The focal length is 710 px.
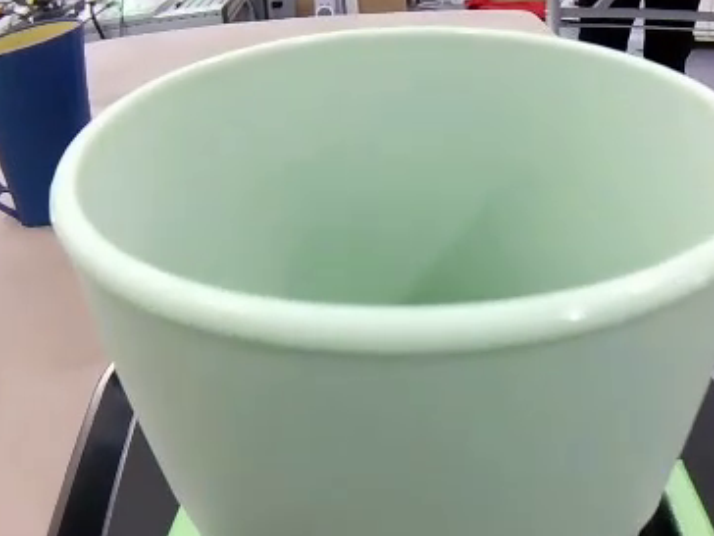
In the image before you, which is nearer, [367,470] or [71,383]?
[367,470]

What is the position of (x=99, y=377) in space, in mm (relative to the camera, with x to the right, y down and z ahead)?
(-119, 49, 309)

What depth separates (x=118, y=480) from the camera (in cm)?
25.2

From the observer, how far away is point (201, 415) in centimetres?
6.3

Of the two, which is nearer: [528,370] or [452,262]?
[528,370]

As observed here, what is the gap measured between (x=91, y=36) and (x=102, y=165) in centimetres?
178.0

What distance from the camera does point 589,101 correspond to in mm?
104

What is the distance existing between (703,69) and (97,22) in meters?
2.889

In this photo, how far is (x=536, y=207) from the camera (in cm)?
11.8

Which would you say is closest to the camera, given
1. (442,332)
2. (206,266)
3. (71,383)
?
(442,332)

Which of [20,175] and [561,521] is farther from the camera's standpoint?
[20,175]

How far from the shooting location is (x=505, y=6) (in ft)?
14.112

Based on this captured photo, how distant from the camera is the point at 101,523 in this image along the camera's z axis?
0.232 m

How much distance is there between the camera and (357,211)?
0.403 feet

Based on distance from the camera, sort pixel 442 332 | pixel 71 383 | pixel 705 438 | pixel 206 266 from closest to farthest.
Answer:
pixel 442 332, pixel 206 266, pixel 705 438, pixel 71 383

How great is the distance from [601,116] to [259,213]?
0.184 ft

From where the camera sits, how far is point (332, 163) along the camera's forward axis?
0.385ft

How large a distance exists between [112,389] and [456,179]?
0.209 meters

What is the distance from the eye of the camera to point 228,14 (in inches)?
67.61

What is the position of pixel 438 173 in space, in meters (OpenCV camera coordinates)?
(0.014, -0.016, 0.121)

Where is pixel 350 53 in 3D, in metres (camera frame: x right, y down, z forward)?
(-0.002, -0.034, 0.112)

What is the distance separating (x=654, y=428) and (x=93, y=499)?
223 mm

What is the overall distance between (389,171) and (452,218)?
0.56 inches
